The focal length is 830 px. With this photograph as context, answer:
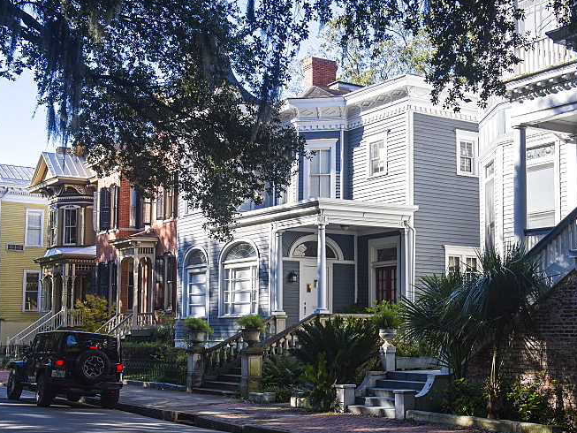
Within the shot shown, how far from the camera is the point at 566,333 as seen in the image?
1411 centimetres

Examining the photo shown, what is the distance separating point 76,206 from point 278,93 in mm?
32859

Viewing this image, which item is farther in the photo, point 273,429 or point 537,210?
point 537,210

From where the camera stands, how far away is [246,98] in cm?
1501

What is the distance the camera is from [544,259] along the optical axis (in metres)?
15.2

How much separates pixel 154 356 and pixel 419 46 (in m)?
18.4

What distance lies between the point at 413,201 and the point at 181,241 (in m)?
11.7

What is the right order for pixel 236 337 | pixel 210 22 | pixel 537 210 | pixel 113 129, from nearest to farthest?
pixel 210 22, pixel 113 129, pixel 537 210, pixel 236 337

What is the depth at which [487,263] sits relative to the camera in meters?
14.9

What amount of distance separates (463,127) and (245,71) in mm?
14828

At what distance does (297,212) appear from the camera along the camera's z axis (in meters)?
26.0

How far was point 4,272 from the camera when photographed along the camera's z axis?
52309mm

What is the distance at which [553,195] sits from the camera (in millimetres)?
19576

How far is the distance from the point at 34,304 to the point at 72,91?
42.6 metres

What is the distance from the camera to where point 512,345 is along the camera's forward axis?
49.1ft

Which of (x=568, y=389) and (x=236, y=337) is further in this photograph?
(x=236, y=337)

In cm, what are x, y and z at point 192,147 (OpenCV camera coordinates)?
(-182, -131, 1589)

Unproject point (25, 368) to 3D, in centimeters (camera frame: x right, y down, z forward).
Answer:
(-665, 384, 2116)

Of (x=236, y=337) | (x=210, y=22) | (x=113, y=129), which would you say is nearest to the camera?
(x=210, y=22)

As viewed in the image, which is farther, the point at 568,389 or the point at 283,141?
the point at 283,141

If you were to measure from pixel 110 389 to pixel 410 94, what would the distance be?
13310 millimetres

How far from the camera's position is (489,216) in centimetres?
2279

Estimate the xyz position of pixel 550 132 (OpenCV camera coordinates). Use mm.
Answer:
(6305, -2010, 19665)
